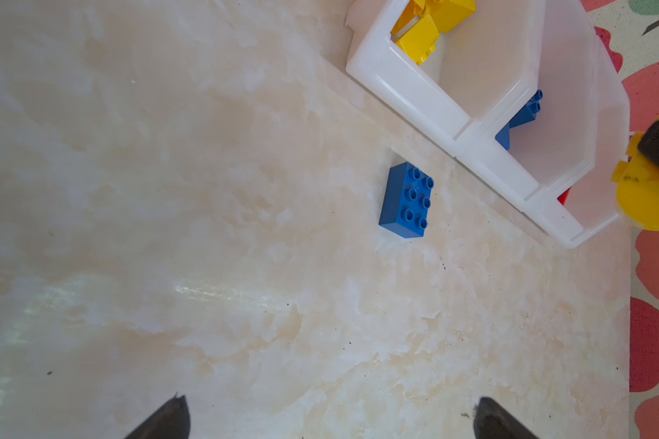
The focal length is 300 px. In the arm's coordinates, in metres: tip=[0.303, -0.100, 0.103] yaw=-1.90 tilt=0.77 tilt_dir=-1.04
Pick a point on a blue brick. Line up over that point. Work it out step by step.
Blue brick: pixel (405, 207)
Where the gripper would land: (241, 349)
Gap right in the picture ≈ 0.117 m
Gap up in the picture ≈ 0.088 m
Picture right, in the arm's axes = (cos(yaw), sin(yaw)) = (cos(-1.90), sin(-1.90)) = (-0.323, -0.946)
Picture up, in the arm's axes = (-sin(yaw), cos(yaw)) = (0.946, -0.323)
Move = gap right × picture right + gap up × picture up = 0.117 × (-0.323, -0.946) + 0.088 × (0.946, -0.323) = (0.045, -0.139) m
Goal = tip + move = (0.303, -0.100) + (0.045, -0.139) = (0.348, -0.239) m
Length of the move = √(0.045² + (-0.139)²) = 0.146 m
Lined up before the move (within 0.02 m)? 0.146 ≥ 0.02, so no
